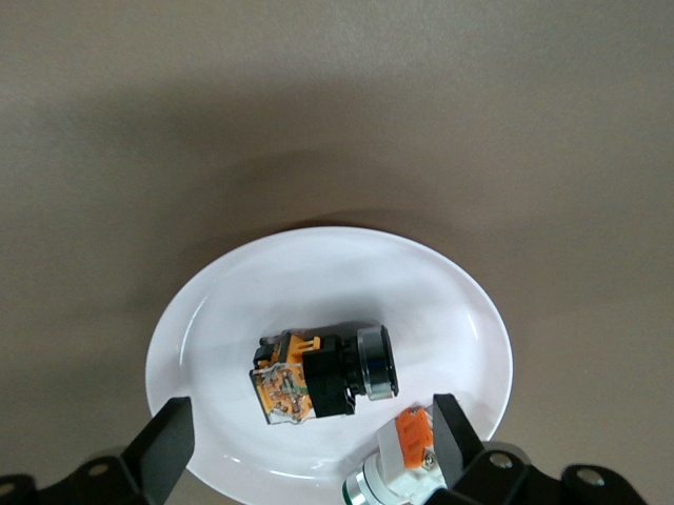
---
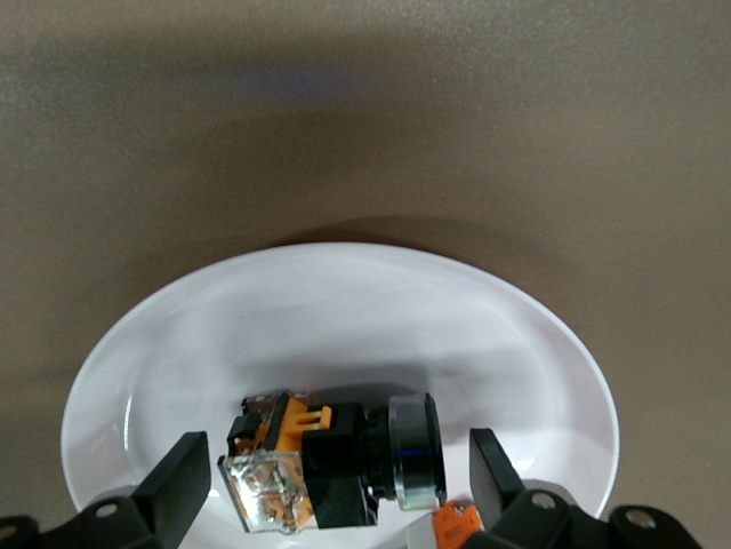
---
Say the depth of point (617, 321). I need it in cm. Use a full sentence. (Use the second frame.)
The range from the camera to point (617, 321) is 14.7 cm.
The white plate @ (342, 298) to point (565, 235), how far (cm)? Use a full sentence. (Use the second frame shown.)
The real-world distance between the white plate @ (342, 298) and point (565, 235) is approximately 7.0 cm.
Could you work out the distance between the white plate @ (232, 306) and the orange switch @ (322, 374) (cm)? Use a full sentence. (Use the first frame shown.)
distance from the white plate @ (232, 306) to the orange switch @ (322, 374) is roughly 5.6 cm
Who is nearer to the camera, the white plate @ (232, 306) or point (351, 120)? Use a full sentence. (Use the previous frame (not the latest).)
Of the two, the white plate @ (232, 306) and point (351, 120), the one nearest the camera is point (351, 120).
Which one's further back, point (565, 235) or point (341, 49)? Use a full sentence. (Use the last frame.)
When point (565, 235) and point (341, 49) are compared by camera distance, the farther is point (565, 235).
